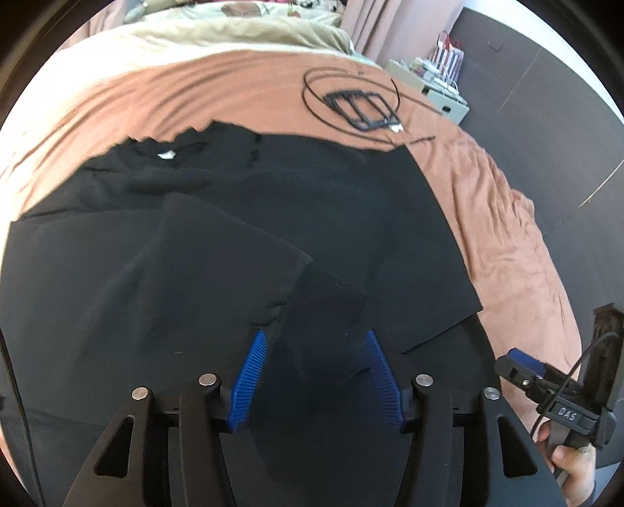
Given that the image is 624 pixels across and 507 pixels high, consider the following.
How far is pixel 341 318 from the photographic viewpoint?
0.163 m

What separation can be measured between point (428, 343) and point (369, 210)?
131 millimetres

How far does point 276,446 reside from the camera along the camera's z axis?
4.60 inches

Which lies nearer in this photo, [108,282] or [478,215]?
[108,282]

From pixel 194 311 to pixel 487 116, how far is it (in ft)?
5.189

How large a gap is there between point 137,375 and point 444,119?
0.687 metres

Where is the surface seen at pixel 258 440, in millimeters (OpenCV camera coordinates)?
(-33, 104, 116)

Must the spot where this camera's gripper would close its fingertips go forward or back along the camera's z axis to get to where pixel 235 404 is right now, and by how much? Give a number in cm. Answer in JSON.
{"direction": "back", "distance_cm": 6.3}

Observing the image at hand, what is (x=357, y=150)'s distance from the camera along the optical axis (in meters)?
0.287

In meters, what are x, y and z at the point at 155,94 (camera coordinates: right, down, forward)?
(-0.266, -0.296, 0.257)

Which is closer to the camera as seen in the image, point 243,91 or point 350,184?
point 350,184

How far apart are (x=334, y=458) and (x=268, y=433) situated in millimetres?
45

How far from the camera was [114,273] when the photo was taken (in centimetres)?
14.2

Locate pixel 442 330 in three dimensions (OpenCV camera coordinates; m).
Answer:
(0.107, 0.051, 0.173)

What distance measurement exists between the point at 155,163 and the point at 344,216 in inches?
8.37

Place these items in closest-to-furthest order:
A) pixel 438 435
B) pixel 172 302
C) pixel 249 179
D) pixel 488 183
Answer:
1. pixel 438 435
2. pixel 172 302
3. pixel 249 179
4. pixel 488 183

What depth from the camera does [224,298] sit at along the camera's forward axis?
0.154 metres

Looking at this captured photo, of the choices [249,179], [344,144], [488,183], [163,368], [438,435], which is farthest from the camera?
[488,183]

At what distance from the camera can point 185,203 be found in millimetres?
180

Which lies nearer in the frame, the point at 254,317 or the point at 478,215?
the point at 254,317

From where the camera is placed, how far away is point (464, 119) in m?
1.025

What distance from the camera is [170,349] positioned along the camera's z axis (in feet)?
0.424

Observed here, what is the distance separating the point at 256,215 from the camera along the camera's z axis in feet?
0.627

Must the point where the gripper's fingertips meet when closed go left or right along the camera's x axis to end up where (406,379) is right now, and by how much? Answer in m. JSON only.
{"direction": "right", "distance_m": 0.033}

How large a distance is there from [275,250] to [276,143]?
166 mm

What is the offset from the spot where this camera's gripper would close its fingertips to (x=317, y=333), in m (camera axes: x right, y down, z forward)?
(0.003, 0.008, 0.024)

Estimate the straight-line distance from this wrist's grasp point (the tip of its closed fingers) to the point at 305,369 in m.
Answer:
0.031
